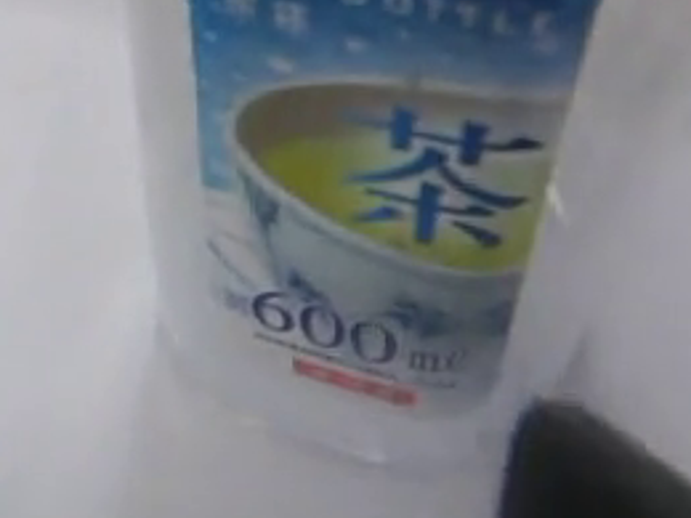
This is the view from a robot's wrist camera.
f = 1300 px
distance from camera to the container at 402,131? In cm, please. Number only. 13.3
How far does the camera sit from the point at 439,35? In cm, please. Number only. 12.1
Estimate how far from the lens the point at 604,11 is. In cm, please. Number only. 11.8
Report the depth value at the point at 410,261. In cm, please. Number only. 15.0
Tell me the distance from the viewpoint to the point at 309,200. In cm, please. Number only. 14.6
In this picture, how far from the camera is the point at 14,312? In cm, please. Number only. 20.9
